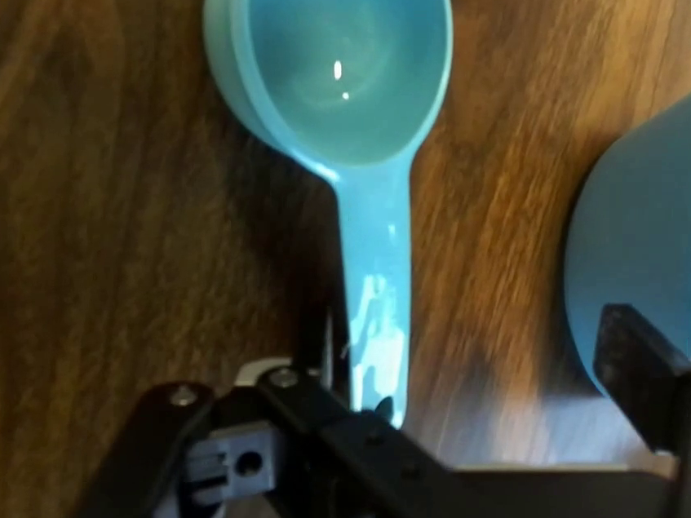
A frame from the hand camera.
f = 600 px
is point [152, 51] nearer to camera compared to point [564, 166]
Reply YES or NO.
YES
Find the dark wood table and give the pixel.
[71, 259]
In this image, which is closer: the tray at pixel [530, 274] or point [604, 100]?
not found
